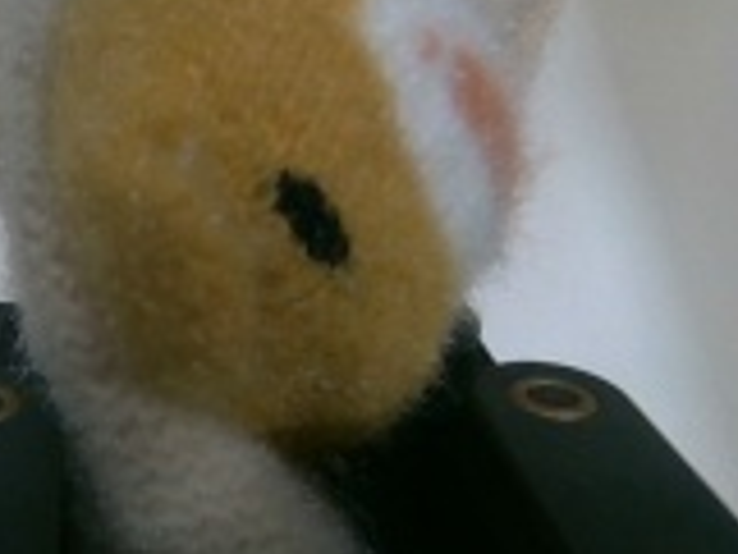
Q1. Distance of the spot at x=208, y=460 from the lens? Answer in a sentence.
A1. The distance between the lens and the spot at x=208, y=460 is 7.3 centimetres.

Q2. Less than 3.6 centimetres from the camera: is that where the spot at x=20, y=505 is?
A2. no

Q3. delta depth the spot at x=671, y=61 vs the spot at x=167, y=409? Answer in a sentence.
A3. The range offset of the spot at x=671, y=61 beyond the spot at x=167, y=409 is 12.8 centimetres.

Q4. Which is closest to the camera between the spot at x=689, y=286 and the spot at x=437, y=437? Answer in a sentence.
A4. Between the spot at x=437, y=437 and the spot at x=689, y=286, the nearer to the camera turns out to be the spot at x=437, y=437.

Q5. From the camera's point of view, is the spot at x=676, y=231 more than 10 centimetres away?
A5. yes

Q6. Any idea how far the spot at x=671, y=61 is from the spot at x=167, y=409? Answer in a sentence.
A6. The estimated distance from the spot at x=167, y=409 to the spot at x=671, y=61 is 15.3 centimetres.

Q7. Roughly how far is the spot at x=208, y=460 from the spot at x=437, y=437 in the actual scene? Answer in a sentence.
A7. The distance of the spot at x=208, y=460 from the spot at x=437, y=437 is about 2.0 centimetres.

